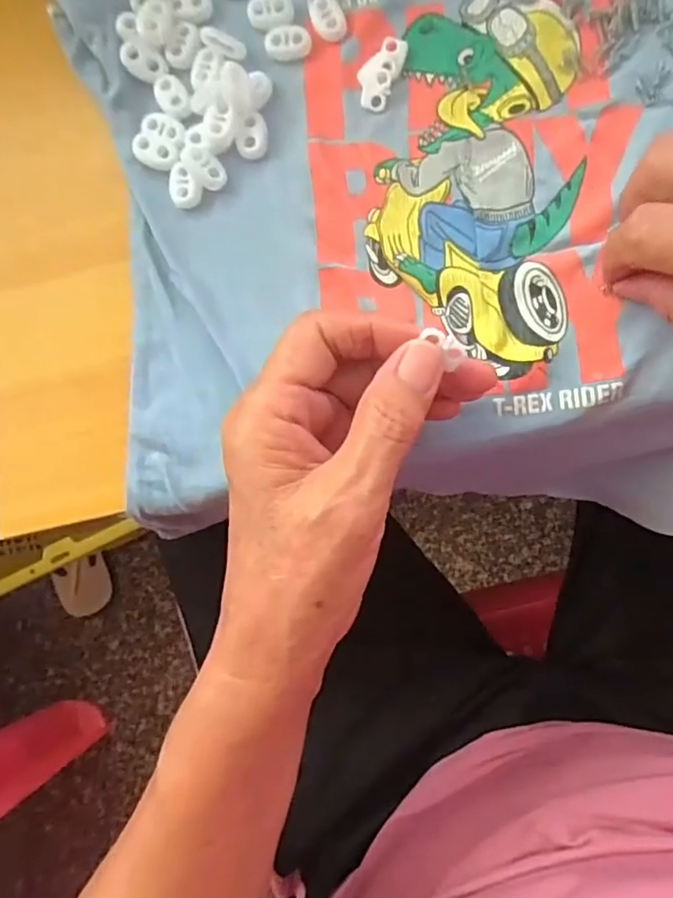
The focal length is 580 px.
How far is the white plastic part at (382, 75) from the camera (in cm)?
27.6
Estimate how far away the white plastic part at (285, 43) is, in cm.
27.9
